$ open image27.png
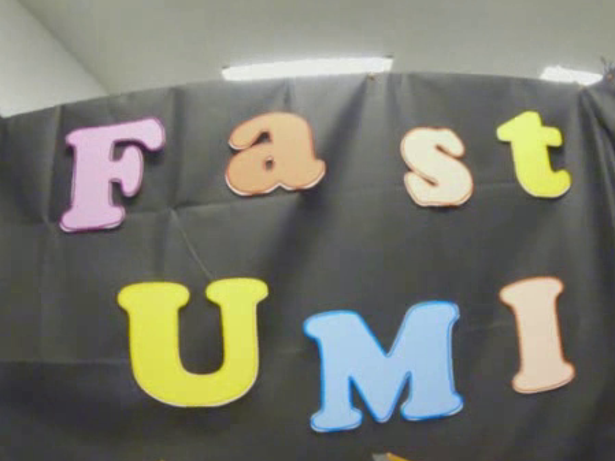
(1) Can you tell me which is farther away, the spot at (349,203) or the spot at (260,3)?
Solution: the spot at (260,3)
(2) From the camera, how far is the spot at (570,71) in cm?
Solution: 303.0 centimetres
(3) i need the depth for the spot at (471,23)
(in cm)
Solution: 269.7 centimetres
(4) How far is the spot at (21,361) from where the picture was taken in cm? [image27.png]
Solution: 93.0 centimetres
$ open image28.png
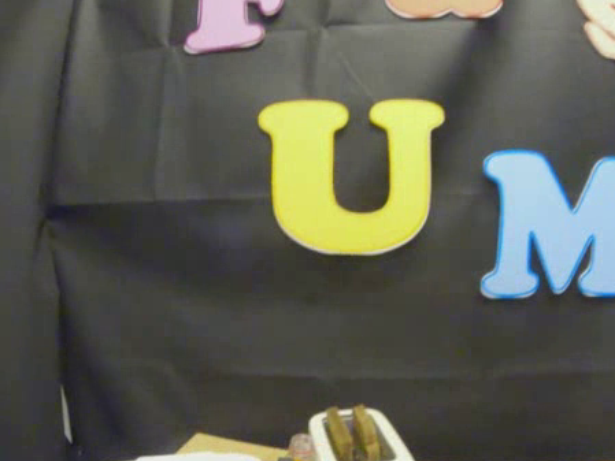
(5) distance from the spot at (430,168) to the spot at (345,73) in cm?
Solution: 28.2 centimetres
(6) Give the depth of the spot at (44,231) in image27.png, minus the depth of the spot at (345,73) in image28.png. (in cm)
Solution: 21.5 centimetres
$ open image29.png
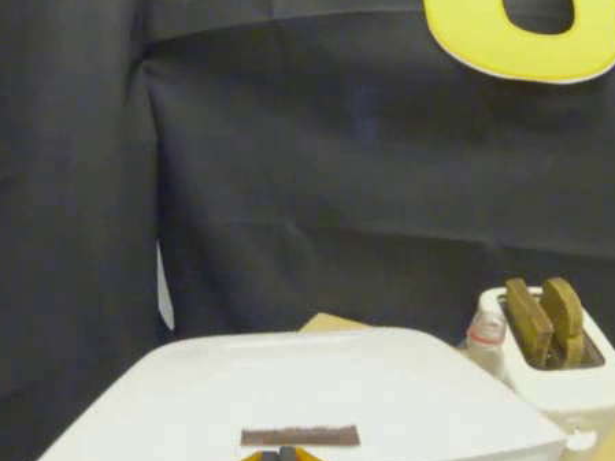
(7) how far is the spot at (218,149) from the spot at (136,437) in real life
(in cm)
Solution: 73.0 centimetres
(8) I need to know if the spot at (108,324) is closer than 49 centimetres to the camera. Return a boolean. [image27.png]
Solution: false
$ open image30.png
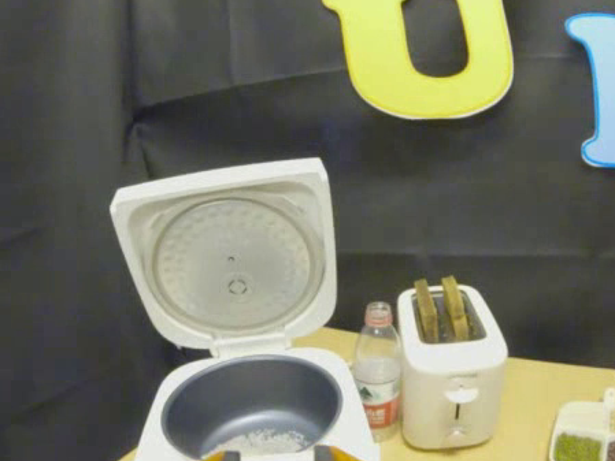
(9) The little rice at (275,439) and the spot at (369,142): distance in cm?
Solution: 62.1 centimetres
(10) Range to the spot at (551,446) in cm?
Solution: 46.8 centimetres
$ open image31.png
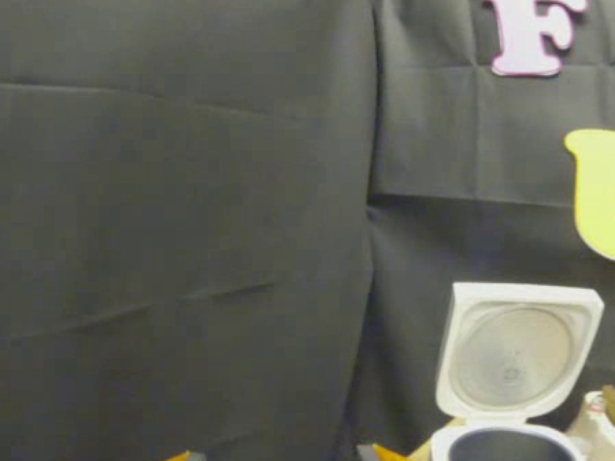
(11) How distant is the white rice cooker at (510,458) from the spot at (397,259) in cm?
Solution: 70.4 centimetres
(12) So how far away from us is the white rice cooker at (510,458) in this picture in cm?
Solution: 60.8 centimetres
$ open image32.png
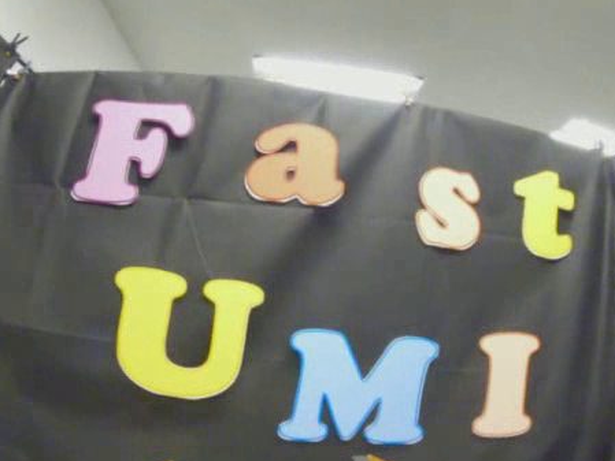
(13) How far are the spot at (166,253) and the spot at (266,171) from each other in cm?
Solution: 33.6 centimetres
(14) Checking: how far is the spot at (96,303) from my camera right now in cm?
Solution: 94.7 centimetres
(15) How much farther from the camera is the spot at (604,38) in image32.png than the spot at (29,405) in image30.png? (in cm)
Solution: 137.6 centimetres
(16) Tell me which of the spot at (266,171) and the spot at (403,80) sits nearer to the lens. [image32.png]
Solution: the spot at (266,171)
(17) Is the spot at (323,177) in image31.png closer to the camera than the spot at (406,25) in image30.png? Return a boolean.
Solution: false
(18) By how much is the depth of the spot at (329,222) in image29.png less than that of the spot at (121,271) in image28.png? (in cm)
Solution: 16.5 centimetres
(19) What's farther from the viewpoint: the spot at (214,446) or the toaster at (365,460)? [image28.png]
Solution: the spot at (214,446)
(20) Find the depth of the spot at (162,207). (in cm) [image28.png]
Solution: 92.3 centimetres
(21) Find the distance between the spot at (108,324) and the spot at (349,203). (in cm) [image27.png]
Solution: 67.9 centimetres
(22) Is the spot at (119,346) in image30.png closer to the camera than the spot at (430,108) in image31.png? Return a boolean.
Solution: true
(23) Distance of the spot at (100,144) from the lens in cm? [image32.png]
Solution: 108.4 centimetres
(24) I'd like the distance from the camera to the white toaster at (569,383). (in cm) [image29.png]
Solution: 33.4 centimetres
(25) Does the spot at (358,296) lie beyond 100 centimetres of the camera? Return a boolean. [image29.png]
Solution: false
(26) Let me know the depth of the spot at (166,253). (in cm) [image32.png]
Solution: 100.4 centimetres
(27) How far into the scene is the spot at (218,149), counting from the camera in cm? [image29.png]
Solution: 82.9 centimetres
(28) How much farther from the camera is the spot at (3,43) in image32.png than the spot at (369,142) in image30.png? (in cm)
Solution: 20.3 centimetres
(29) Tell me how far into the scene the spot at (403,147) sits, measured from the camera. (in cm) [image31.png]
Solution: 121.4 centimetres
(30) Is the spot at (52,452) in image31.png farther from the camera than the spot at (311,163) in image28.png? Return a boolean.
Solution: false
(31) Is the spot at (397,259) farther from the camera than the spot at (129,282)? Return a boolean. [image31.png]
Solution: true
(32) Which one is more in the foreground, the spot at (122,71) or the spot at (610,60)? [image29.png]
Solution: the spot at (610,60)
